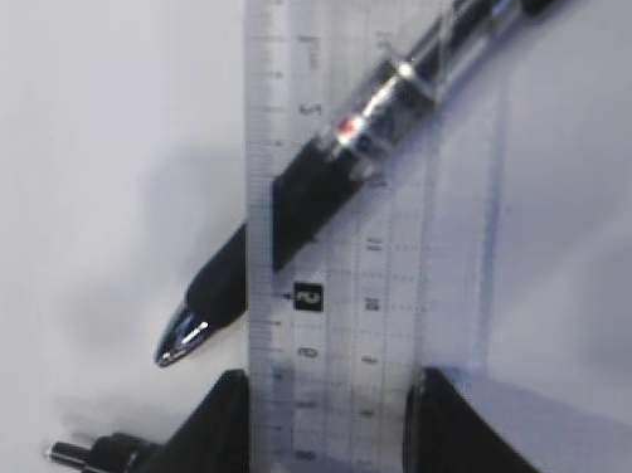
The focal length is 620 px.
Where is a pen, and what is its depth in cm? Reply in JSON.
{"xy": [399, 93], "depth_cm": 10.2}
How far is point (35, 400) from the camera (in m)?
0.138
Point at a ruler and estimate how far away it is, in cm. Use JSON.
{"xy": [340, 320], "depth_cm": 11.2}
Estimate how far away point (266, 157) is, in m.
0.106
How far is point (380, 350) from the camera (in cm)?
11.4
